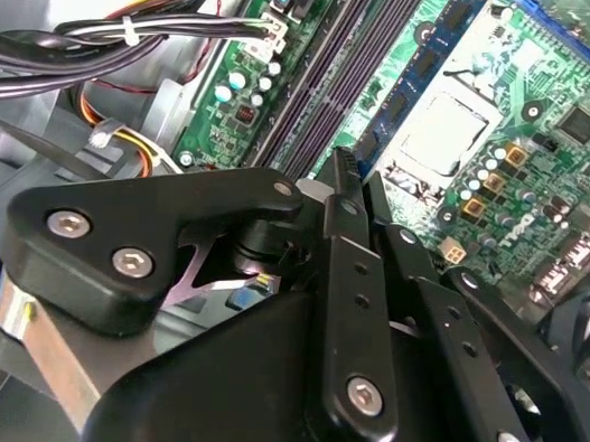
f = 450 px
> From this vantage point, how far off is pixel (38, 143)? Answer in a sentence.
From the viewpoint of this photo, pixel (38, 143) is 17.0 centimeters away.
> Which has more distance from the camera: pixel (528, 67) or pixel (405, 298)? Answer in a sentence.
As for pixel (405, 298) and pixel (528, 67), the farther away is pixel (528, 67).
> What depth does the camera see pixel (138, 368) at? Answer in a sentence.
The depth of pixel (138, 368) is 6.6 centimeters.
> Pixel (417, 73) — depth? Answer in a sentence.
Seen from the camera, pixel (417, 73) lies at a depth of 16.0 centimeters.
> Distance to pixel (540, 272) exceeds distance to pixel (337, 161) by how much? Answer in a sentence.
Pixel (540, 272) is more remote from the camera than pixel (337, 161) by 12.4 centimeters.
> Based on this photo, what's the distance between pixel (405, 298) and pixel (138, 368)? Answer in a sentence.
A straight line from pixel (405, 298) to pixel (138, 368) would be 6.3 centimeters long.
